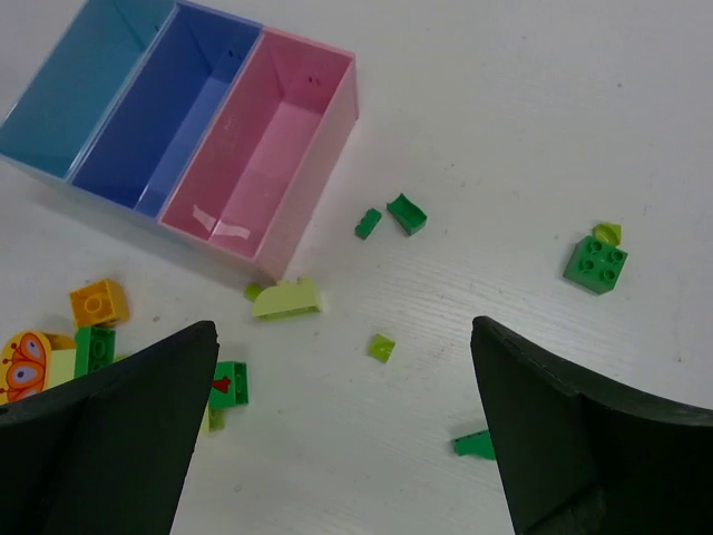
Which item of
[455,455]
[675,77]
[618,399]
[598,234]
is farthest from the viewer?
[675,77]

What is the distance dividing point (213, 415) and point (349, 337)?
11.4cm

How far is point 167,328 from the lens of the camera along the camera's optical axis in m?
0.348

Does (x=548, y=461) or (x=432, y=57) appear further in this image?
(x=432, y=57)

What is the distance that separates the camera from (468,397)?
1.059 ft

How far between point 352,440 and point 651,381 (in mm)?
222

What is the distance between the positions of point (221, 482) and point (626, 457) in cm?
31.7

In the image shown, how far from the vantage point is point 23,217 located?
0.378 meters

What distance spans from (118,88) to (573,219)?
0.416 m

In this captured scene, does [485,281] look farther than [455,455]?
Yes

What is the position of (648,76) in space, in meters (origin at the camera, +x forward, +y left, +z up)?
(0.379, -0.253, 0.169)

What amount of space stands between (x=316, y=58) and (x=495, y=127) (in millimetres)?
159

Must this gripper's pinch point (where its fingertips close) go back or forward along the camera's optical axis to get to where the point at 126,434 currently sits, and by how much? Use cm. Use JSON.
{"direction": "back", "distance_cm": 5.8}

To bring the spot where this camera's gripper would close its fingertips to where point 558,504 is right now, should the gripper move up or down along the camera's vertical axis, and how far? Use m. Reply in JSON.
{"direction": "down", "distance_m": 0.026}

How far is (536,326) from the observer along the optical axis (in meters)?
0.333

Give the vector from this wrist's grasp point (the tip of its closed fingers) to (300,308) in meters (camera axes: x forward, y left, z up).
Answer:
(0.166, 0.036, -0.008)

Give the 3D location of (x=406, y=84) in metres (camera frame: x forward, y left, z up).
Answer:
(0.390, -0.042, 0.166)

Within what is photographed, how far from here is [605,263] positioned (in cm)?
32.3

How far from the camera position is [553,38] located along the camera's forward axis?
393mm

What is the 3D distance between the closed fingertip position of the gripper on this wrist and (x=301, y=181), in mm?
179

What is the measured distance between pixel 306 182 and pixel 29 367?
0.241 metres

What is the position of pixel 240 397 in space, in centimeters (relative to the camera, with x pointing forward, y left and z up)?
(31.7, 8.6, -9.1)

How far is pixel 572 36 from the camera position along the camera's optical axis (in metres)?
0.393

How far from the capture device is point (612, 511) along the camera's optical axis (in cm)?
6.9

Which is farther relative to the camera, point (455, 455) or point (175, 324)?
point (175, 324)

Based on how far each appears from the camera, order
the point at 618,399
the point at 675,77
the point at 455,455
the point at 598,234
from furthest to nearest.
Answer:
the point at 675,77, the point at 598,234, the point at 455,455, the point at 618,399

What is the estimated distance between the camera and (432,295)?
1.124 ft
